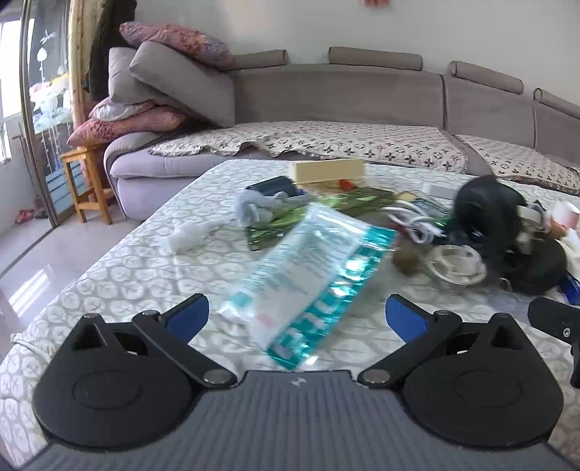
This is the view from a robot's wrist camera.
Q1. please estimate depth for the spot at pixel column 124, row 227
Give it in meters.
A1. about 0.966 meters

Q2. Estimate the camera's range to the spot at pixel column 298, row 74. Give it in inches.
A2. about 43.3 inches

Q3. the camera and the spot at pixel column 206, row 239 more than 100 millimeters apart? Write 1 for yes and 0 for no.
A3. 1

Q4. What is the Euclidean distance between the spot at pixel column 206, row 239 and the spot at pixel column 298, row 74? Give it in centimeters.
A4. about 114.4 centimeters

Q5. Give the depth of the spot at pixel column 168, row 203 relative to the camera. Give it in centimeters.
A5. about 30.9 centimeters

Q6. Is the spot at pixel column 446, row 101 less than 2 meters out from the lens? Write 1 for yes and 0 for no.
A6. 1

